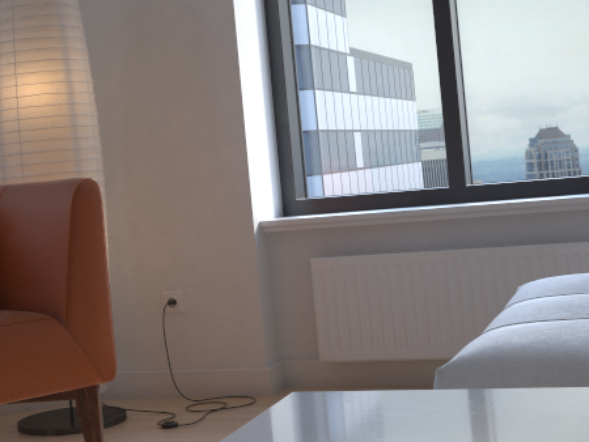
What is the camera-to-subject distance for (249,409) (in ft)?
12.5

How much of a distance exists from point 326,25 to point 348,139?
438mm

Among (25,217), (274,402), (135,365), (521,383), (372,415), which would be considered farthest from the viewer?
(135,365)

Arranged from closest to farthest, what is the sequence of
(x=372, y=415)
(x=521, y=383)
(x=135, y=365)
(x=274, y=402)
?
(x=372, y=415), (x=521, y=383), (x=274, y=402), (x=135, y=365)

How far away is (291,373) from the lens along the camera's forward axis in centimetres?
415

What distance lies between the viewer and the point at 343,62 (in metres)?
4.37

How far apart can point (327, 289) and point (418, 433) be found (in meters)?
2.64

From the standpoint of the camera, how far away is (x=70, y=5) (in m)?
3.69

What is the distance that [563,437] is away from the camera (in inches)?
50.8

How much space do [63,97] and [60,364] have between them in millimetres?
1057

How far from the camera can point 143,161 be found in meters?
4.12

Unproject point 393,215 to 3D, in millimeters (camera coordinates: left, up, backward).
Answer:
(-329, 21, -3933)

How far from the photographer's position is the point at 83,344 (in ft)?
9.68

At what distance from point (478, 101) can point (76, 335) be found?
1.91 metres

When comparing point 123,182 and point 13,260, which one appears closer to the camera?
point 13,260

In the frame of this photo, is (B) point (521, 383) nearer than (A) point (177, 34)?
Yes

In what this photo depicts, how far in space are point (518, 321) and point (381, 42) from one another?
2118mm

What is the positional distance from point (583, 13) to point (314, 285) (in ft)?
4.36

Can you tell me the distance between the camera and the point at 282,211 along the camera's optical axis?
4.33 metres

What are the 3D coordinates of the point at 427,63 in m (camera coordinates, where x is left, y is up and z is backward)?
(-0.48, 0.58, -4.27)

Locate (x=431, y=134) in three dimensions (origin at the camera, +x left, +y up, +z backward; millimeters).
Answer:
(-496, 319, -4284)

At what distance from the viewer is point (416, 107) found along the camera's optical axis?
429 centimetres

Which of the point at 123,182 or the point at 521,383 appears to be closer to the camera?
the point at 521,383
